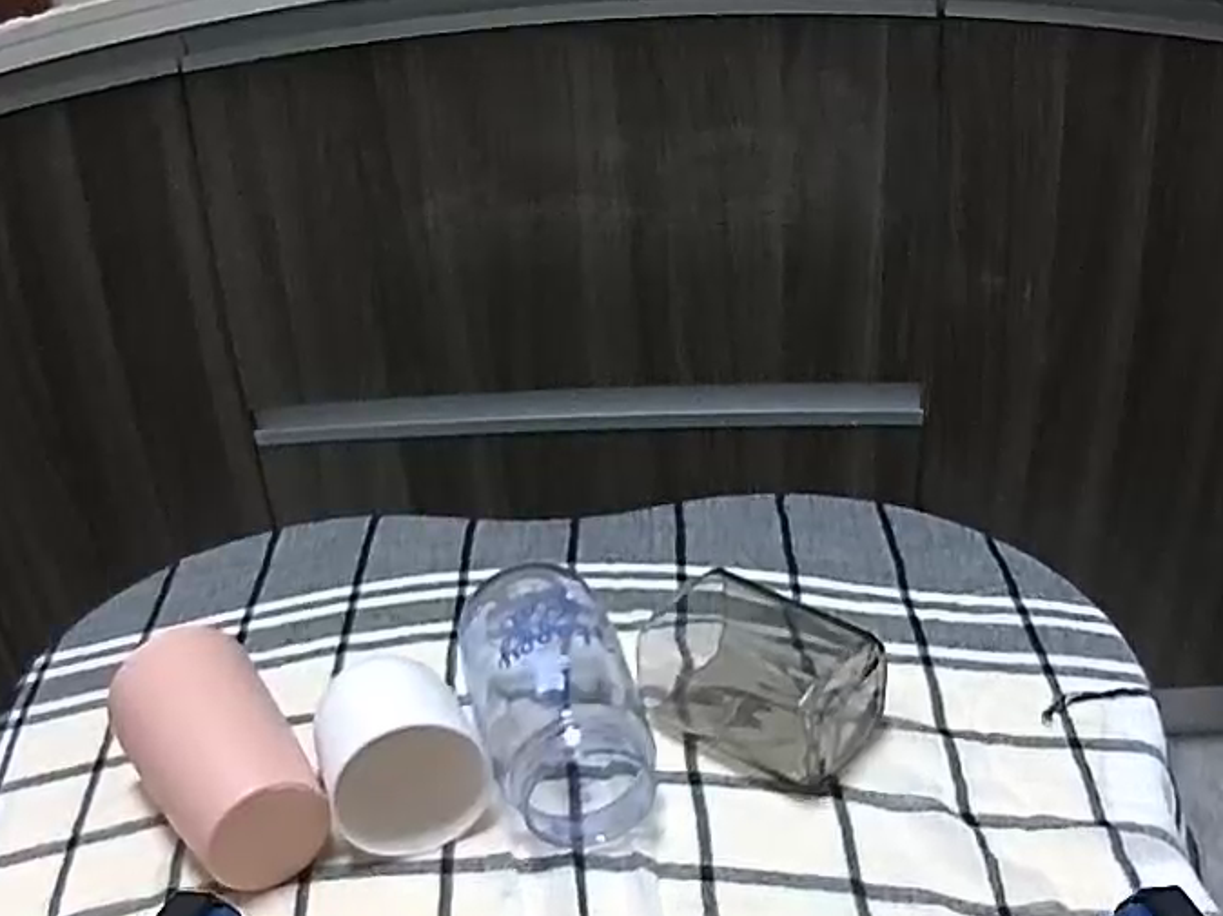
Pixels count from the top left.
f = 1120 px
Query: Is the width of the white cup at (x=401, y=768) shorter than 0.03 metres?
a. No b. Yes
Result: a. No
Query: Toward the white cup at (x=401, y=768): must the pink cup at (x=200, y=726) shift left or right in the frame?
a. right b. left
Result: a. right
